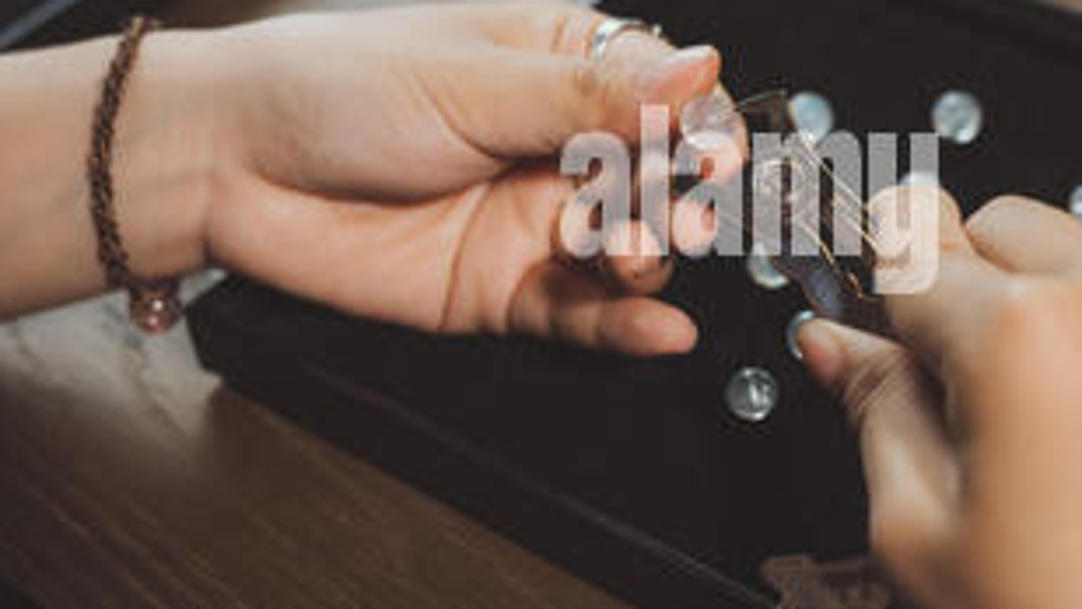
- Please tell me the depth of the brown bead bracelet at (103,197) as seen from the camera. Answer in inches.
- From the lens, the brown bead bracelet at (103,197) is about 17.1 in away.
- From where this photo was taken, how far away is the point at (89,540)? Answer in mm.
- The point at (89,540) has a depth from the camera of 422 mm.
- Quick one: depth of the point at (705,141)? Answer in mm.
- In this image, the depth of the point at (705,141) is roughly 405 mm.
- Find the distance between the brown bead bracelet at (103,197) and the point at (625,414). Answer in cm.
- Between the brown bead bracelet at (103,197) and the point at (625,414), the distance is 11.0 cm.
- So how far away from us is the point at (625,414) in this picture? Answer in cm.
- Looking through the camera, the point at (625,414) is about 41.9 cm away.
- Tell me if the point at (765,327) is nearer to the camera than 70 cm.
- Yes
